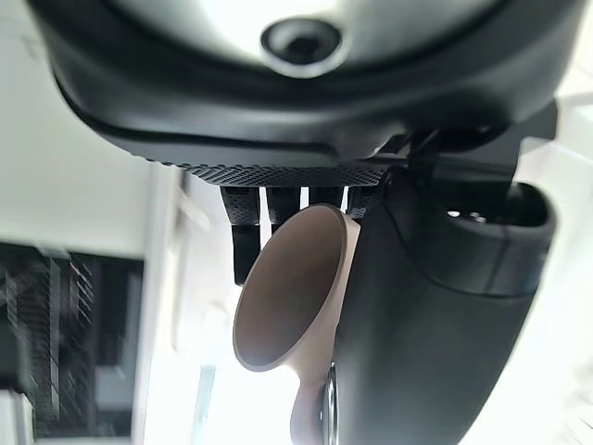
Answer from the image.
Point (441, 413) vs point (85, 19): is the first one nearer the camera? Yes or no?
no

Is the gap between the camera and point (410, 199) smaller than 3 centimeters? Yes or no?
no

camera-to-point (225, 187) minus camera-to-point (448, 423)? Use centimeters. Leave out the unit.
7.0

